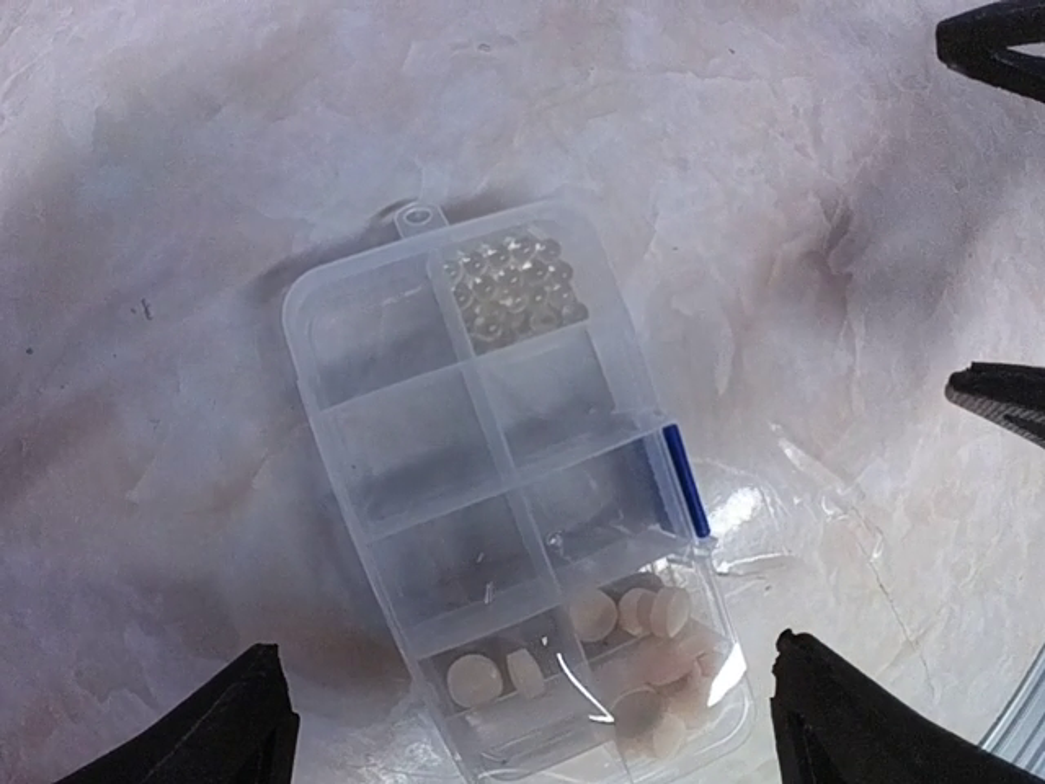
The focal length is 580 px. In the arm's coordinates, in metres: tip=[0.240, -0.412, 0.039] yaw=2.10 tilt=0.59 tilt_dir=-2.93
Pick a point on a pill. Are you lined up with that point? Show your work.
Pill: pixel (474, 677)
Where the gripper would land: (502, 629)
Gap right in the image: about -0.007 m
Gap up in the image: about -0.011 m
Image right, in the arm's axes = (cos(yaw), sin(yaw)) = (cos(2.10), sin(2.10)) = (-0.505, 0.863)
Image up, in the arm's axes = (-sin(yaw), cos(yaw)) = (-0.863, -0.505)
Move = gap right * image right + gap up * image up = -0.007 * (-0.505, 0.863) + (-0.011) * (-0.863, -0.505) = (0.013, 0.000) m
Goal = tip + move = (0.240, -0.412) + (0.013, 0.000) = (0.253, -0.412) m
Length of the move = sqrt(0.013^2 + 0.000^2) = 0.013 m
Lined up (within 0.02 m)? 0.013 < 0.02, so yes
